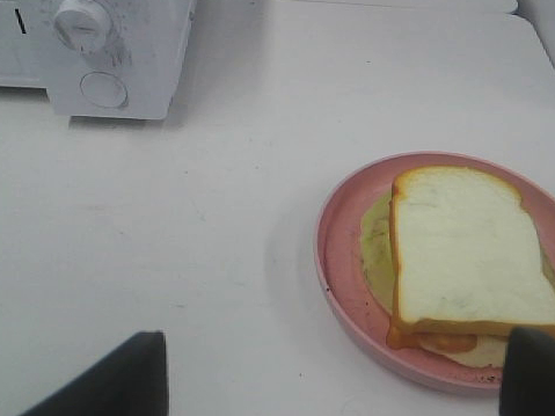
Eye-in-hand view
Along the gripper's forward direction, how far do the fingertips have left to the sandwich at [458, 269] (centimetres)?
24.0 cm more.
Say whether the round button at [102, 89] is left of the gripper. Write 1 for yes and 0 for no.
1
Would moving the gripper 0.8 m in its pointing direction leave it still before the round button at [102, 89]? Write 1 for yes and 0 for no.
0
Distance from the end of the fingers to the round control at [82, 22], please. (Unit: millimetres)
approx 388 mm
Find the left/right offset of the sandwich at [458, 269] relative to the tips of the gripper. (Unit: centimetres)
Around 8.5 cm to the right.
